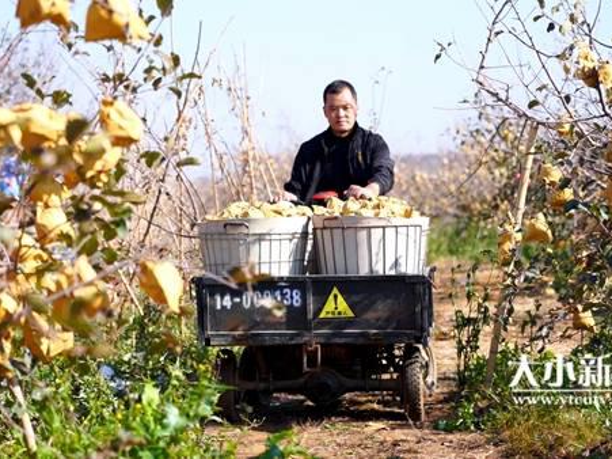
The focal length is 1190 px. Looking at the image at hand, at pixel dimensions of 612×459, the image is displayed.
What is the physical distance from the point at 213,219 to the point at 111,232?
108 inches

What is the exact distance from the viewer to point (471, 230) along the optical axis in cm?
1814

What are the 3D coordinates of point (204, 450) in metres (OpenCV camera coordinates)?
(-0.35, 0.76, 4.10)

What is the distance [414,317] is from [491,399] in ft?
1.88

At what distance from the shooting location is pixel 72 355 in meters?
2.99

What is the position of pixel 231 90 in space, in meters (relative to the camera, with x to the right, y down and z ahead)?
(-0.52, -0.97, 8.34)

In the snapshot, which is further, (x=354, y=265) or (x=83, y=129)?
(x=354, y=265)

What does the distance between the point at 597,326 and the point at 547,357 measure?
0.32 m

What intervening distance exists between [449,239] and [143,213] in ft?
34.5

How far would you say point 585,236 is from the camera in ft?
19.6

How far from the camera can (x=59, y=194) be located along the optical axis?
116 inches

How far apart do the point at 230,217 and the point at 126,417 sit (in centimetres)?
198

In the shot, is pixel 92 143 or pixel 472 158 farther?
pixel 472 158

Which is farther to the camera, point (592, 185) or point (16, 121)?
point (592, 185)

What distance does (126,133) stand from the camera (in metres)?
2.73

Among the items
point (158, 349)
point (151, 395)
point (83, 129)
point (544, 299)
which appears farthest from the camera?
point (544, 299)

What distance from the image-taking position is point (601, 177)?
571cm

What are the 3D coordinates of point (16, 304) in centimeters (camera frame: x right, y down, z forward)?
(-70, 18, 289)

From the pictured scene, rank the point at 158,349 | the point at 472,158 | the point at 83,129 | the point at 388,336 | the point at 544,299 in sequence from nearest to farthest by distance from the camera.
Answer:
the point at 83,129 → the point at 158,349 → the point at 388,336 → the point at 544,299 → the point at 472,158

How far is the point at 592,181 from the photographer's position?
17.0ft

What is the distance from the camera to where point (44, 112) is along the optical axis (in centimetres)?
257

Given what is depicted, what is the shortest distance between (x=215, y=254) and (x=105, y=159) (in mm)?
2933

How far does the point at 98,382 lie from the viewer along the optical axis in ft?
16.4
